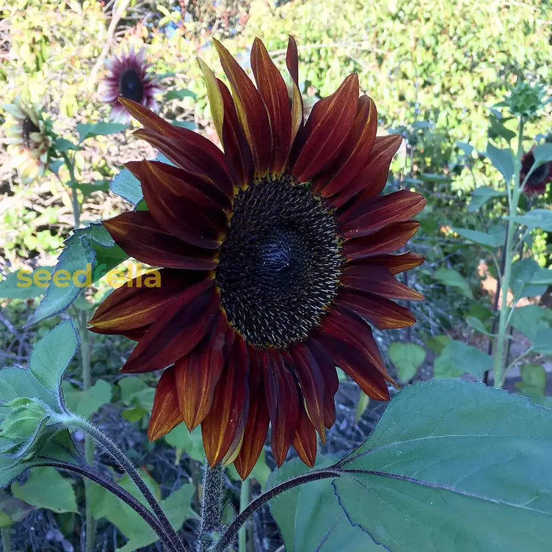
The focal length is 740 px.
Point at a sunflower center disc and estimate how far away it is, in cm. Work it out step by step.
Pixel: (278, 263)
Edge pixels: (270, 344), (286, 176)
Size in pixels = sqrt((286 - 270)^2 + (344 - 176)^2) = 169 px
Physical size ≈ 6.5 cm
Distance = focal length * physical size / size in pixels = 740 * 6.5 / 169 = 28.5 cm
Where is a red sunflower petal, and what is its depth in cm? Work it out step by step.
Pixel: (248, 109)
Edge pixels: (215, 38), (267, 168)
Size in pixels = sqrt((267 - 215)^2 + (168 - 38)^2) = 140 px
Physical size ≈ 4.9 cm
Distance = focal length * physical size / size in pixels = 740 * 4.9 / 140 = 25.9 cm
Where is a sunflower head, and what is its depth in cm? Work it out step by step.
Pixel: (263, 263)
Edge pixels: (236, 468), (292, 41)
Size in pixels = sqrt((292 - 236)^2 + (468 - 41)^2) = 431 px
Physical size ≈ 15.8 cm
Distance = focal length * physical size / size in pixels = 740 * 15.8 / 431 = 27.1 cm
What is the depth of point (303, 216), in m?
0.296
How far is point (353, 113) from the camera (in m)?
0.273
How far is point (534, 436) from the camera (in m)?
0.223
